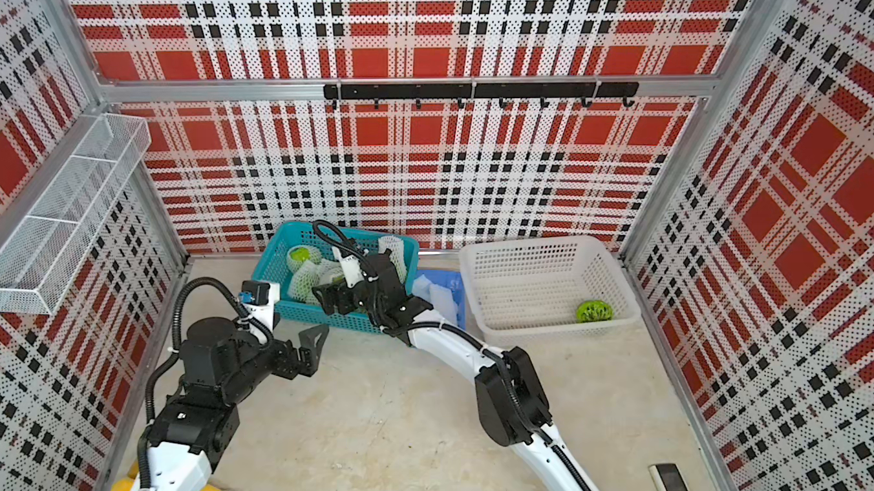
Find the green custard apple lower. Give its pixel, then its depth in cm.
(588, 311), 103.1 cm
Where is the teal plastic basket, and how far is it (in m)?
(275, 240), 1.138 m
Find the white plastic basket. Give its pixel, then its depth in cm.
(534, 288), 115.0 cm
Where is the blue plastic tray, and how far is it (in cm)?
(448, 278), 113.5 cm
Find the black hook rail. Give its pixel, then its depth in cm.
(339, 91), 89.5 cm
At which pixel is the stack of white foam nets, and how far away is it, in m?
(439, 297), 1.099 m
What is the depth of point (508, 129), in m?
1.011
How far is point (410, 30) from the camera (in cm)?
84.6
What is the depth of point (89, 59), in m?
0.868
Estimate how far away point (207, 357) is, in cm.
54.5
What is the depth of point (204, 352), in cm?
54.7
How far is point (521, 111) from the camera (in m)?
0.974
